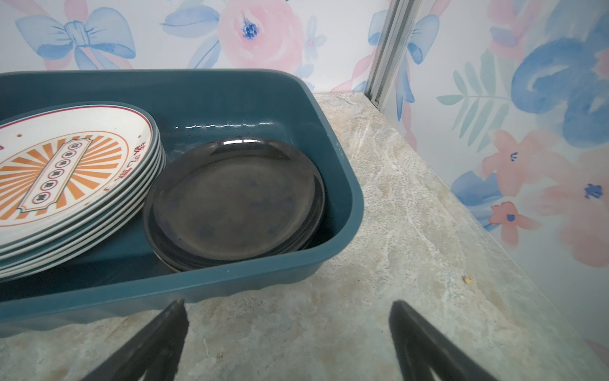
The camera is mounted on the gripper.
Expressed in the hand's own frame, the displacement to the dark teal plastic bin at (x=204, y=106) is 117 mm to the left, 54 mm up and 235 mm forward.
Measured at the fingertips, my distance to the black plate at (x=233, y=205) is 121 mm.
